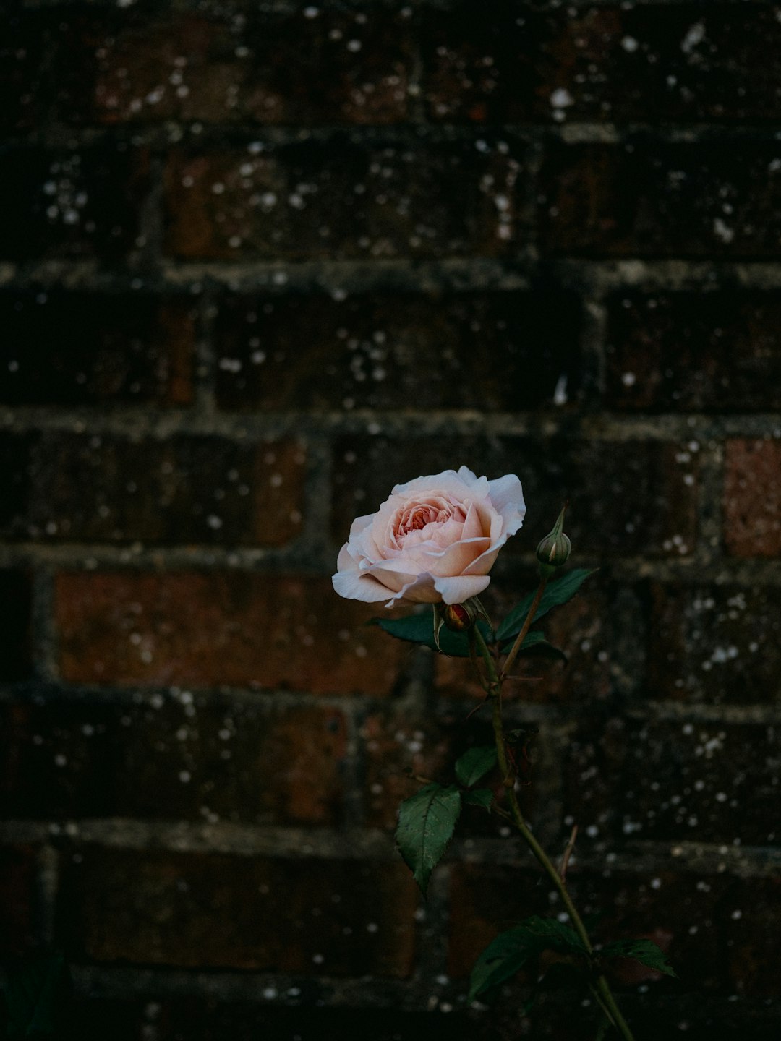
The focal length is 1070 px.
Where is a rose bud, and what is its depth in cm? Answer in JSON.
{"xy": [555, 546], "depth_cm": 45.6}
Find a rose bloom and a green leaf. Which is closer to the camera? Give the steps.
Rose bloom: pixel (431, 539), depth ~ 44.3 cm
Green leaf: pixel (427, 633), depth ~ 50.6 cm
Compare the depths: 44.3 < 50.6
Closer: rose bloom
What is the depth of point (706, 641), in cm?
63.5
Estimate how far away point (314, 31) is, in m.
0.639
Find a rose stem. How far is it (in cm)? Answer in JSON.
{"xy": [524, 630], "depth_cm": 46.7}
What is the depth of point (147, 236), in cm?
65.2
